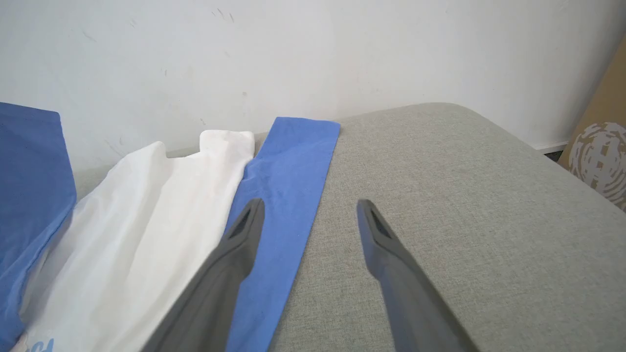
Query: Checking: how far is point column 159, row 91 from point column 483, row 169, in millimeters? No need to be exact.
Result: 662 millimeters
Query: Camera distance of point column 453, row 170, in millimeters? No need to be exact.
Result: 280 millimeters
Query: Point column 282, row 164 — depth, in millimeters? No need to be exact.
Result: 333 millimeters
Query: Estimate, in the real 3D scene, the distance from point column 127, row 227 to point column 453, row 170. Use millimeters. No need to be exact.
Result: 382 millimeters
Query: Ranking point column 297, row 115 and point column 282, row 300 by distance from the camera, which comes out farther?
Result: point column 297, row 115
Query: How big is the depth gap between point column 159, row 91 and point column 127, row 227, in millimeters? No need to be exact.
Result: 295 millimeters
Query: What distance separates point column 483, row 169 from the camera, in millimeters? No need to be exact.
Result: 275 millimeters
